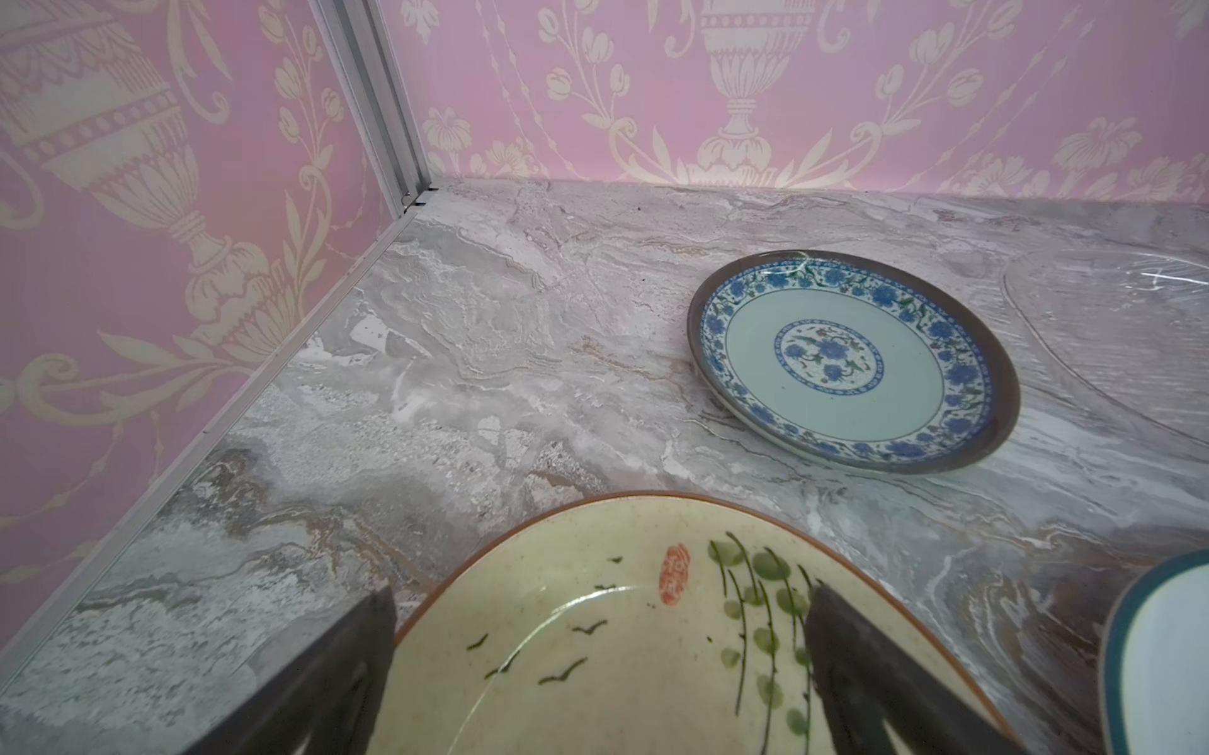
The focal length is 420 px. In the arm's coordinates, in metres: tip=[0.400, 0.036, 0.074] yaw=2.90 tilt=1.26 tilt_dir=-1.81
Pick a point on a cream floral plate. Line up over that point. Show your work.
Cream floral plate: at (614, 633)
Spot straight below the gripper: (602, 674)
Error right in the image ≈ 0.005 m
Error up in the image ≈ 0.010 m
Image right, in the arm's axes = (cos(yaw), sin(yaw)) = (cos(2.90), sin(2.90)) = (-0.971, 0.239)
Image up, in the arm's axes = (-sin(yaw), cos(yaw)) = (-0.239, -0.971)
Move = error right × image right + error up × image up = 0.005 × (-0.971, 0.239) + 0.010 × (-0.239, -0.971) = (-0.007, -0.009) m
Goal = tip + move = (0.400, 0.036) + (-0.007, -0.009) = (0.393, 0.027) m
Length of the move = √((-0.007)² + (-0.009)²) = 0.011 m
Lined up before moving (within 0.02 m)? 0.011 < 0.02, so yes
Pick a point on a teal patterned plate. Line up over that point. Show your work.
Teal patterned plate: at (841, 355)
Spot straight below the gripper: (602, 674)
Error right in the image ≈ 0.130 m
Error up in the image ≈ 0.135 m
Image right, in the arm's axes = (cos(yaw), sin(yaw)) = (cos(2.90), sin(2.90)) = (-0.971, 0.239)
Image up, in the arm's axes = (-sin(yaw), cos(yaw)) = (-0.239, -0.971)
Move = error right × image right + error up × image up = 0.130 × (-0.971, 0.239) + 0.135 × (-0.239, -0.971) = (-0.158, -0.100) m
Goal = tip + move = (0.400, 0.036) + (-0.158, -0.100) = (0.242, -0.064) m
Length of the move = √((-0.158)² + (-0.100)²) = 0.187 m
Lined up before moving (within 0.02 m)? 0.187 ≥ 0.02, so no
